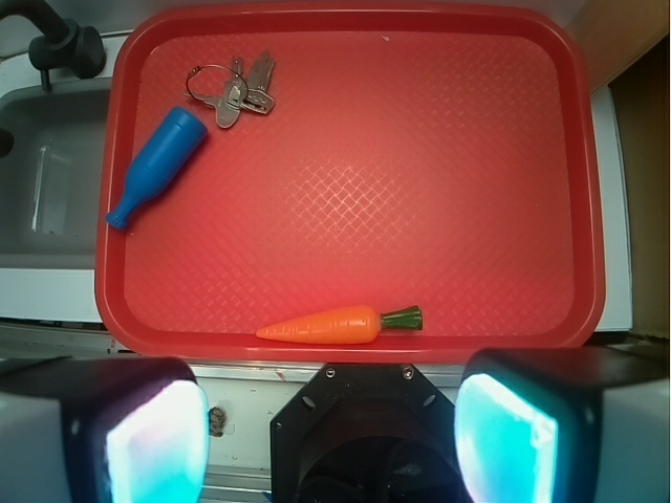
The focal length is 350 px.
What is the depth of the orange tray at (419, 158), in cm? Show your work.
Actual span ≈ 44.0 cm
Opposite edges: (103, 176), (598, 186)
Span in the image = √((598 − 103)² + (186 − 176)²) = 495 px
Depth = focal length × actual span ÷ span in the image = 350 × 44.0 ÷ 495 = 31.1 cm
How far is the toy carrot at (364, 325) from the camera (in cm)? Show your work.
Actual span ≈ 12.5 cm
Opposite edges: (272, 325), (423, 325)
Span in the image = 423 − 272 = 151 px
Depth = focal length × actual span ÷ span in the image = 350 × 12.5 ÷ 151 = 29.0 cm
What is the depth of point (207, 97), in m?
0.315
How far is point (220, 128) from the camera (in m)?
0.315
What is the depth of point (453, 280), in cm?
29.8
